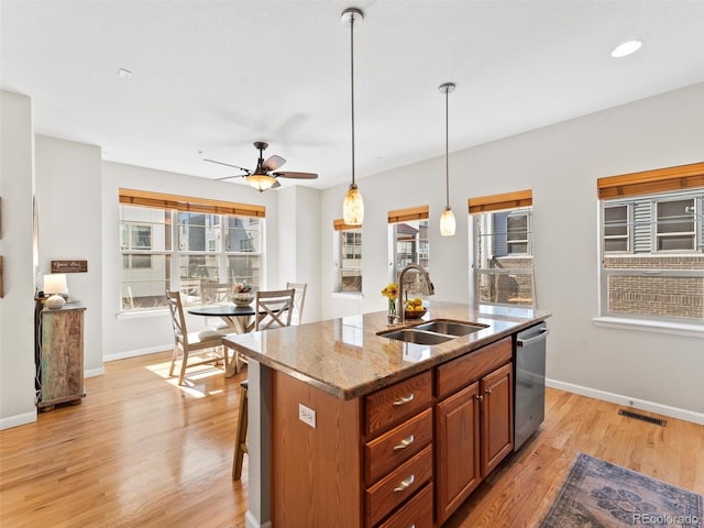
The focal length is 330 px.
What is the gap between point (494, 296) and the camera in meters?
3.99

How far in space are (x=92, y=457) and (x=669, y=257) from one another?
4815 millimetres

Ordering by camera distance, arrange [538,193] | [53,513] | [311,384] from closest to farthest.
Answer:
[311,384], [53,513], [538,193]

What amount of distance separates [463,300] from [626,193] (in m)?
1.92

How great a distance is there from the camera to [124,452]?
2.34 meters

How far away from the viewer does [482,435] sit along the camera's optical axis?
1844 millimetres

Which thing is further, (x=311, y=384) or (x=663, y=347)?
(x=663, y=347)

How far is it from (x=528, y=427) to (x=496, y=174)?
8.76 feet

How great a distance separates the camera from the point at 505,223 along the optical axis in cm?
390

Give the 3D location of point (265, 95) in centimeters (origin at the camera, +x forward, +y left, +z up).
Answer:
(274, 72, 140)

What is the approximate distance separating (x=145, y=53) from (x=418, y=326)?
2586mm

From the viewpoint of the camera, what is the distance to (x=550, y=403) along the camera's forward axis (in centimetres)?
309

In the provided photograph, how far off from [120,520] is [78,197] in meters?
3.50

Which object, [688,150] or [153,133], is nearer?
[688,150]

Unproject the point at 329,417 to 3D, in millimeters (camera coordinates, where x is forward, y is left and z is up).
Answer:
(1295, 89, -603)

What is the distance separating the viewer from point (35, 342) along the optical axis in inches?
120

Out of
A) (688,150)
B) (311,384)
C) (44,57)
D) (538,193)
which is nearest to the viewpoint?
(311,384)

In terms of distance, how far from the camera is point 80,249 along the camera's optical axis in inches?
149

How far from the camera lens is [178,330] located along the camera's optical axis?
371 centimetres

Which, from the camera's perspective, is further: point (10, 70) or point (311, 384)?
point (10, 70)

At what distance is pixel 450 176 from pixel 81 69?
12.2 ft

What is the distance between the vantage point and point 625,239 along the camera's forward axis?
3.10 meters

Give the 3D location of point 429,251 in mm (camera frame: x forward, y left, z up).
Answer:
(4488, -1057, 172)
